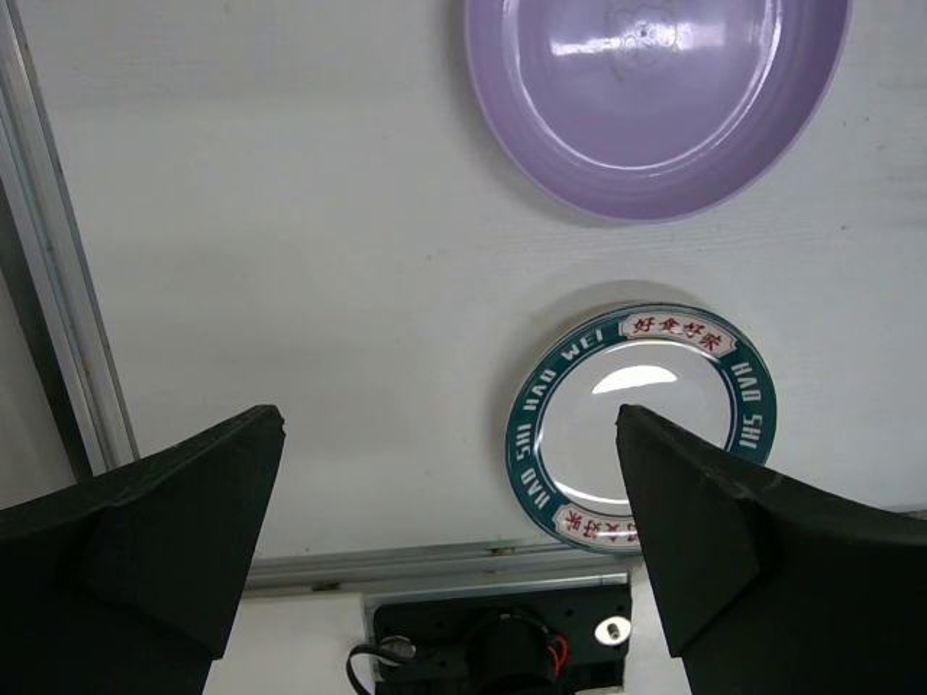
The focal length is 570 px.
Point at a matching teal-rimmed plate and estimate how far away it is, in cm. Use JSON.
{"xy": [671, 358], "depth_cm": 36.3}
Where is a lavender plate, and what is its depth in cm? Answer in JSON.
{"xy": [642, 109], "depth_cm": 31.4}
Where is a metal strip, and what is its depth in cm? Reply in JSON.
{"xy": [31, 167], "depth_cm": 31.1}
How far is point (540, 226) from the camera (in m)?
0.336
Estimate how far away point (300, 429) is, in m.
0.370
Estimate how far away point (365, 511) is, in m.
0.395
